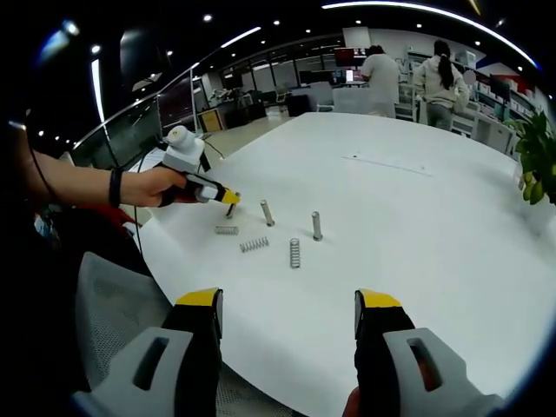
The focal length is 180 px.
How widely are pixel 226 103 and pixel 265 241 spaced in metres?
5.340

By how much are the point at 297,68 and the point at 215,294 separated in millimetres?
6194

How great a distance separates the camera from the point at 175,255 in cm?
34.8

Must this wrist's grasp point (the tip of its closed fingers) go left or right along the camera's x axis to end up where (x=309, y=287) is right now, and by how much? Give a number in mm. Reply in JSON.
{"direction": "right", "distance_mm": 32}

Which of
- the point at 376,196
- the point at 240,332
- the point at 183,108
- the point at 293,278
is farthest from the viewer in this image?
the point at 183,108

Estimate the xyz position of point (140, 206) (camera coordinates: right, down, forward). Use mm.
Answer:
(-251, -12, 247)

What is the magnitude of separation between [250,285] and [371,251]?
0.202m

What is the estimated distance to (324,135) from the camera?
694mm

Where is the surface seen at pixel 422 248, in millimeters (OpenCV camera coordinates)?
(237, 60, 249)

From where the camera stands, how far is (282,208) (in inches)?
15.64

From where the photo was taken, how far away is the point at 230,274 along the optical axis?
0.294m

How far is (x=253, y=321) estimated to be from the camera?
0.741ft

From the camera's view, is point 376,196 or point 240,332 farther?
point 376,196

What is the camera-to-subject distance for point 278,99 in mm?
4701

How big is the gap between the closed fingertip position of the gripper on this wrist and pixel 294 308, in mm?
127

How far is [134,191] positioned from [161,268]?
0.189 m

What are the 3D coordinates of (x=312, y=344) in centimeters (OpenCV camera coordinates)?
(3.4, 16.6, 18.8)

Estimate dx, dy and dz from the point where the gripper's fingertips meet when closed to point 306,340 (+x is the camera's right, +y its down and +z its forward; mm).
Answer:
(23, 101, 68)

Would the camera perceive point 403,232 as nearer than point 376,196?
Yes

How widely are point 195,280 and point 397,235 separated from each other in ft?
1.222

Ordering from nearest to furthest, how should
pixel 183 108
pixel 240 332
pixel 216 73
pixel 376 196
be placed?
pixel 240 332 < pixel 376 196 < pixel 183 108 < pixel 216 73

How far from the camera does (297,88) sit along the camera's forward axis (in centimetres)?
413.3

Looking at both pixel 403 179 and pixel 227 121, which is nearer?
pixel 403 179

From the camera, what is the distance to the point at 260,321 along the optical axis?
0.224 m

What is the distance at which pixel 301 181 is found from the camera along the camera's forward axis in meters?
0.466

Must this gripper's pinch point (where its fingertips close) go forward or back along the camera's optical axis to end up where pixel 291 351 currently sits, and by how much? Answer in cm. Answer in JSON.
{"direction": "forward", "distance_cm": 5.9}

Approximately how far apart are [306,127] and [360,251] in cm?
74.0
